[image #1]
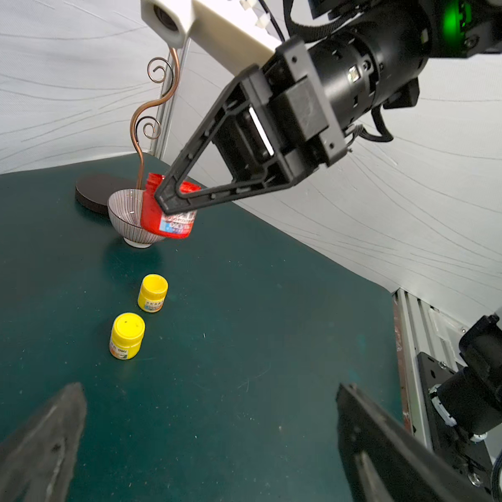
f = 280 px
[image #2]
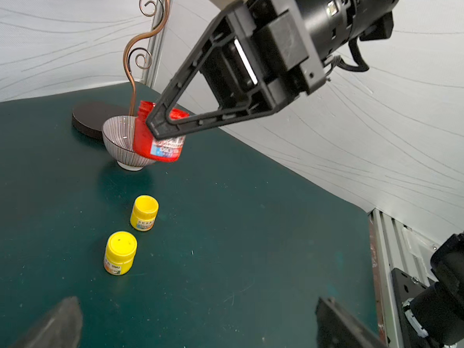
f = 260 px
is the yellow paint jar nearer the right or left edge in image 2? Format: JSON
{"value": "left"}
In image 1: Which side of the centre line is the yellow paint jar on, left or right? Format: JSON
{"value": "left"}
